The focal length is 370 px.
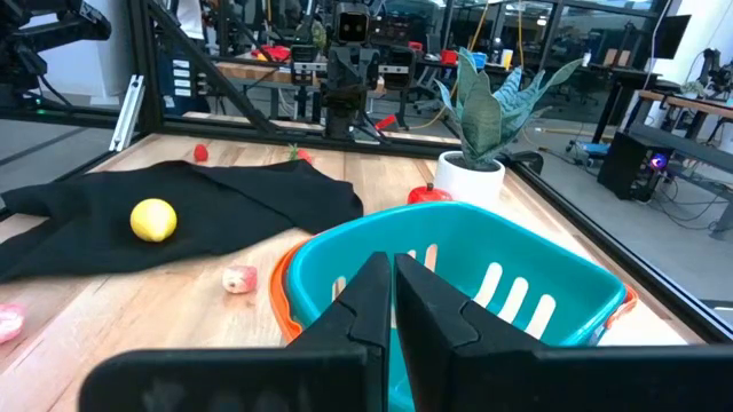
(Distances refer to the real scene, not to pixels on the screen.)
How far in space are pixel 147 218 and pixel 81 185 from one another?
0.12m

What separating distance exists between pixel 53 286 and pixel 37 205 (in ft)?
0.46

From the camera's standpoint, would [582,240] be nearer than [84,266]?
No

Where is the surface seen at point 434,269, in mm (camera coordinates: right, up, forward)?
(69, -61, 364)

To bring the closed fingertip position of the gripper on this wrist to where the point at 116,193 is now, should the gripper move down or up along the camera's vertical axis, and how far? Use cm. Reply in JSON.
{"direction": "up", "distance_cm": 3.3}

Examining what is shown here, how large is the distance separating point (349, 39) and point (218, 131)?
1.096ft

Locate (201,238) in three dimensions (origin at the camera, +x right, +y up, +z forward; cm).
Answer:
(-17.3, -3.4, 39.7)

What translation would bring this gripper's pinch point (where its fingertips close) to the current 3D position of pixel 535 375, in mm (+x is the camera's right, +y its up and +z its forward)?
(7, 1, -71)

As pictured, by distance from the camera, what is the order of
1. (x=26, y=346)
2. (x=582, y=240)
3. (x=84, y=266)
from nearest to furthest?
(x=26, y=346) < (x=84, y=266) < (x=582, y=240)

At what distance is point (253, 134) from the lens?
0.73 metres

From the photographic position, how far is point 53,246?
34.4cm

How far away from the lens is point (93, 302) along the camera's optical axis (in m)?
0.31

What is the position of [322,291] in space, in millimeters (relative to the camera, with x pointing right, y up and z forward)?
(-29, -60, 264)

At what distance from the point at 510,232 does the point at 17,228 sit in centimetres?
49.9

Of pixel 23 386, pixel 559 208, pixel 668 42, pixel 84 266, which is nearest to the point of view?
pixel 23 386

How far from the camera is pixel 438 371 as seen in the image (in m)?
0.07

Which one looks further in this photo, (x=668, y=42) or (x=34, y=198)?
(x=668, y=42)

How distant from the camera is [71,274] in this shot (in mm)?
333

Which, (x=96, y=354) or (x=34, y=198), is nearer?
(x=96, y=354)

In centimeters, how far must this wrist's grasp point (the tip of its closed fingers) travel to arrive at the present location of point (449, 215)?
25.4

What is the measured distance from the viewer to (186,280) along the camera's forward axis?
0.35 metres

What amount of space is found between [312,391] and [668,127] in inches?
172.85

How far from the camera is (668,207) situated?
122.65 inches

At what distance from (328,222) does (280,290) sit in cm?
23.4

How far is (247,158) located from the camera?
65.9 centimetres

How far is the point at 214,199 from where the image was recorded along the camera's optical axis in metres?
0.46

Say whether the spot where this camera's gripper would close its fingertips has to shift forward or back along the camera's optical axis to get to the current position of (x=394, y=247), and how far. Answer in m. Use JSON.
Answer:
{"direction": "forward", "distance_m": 0.215}
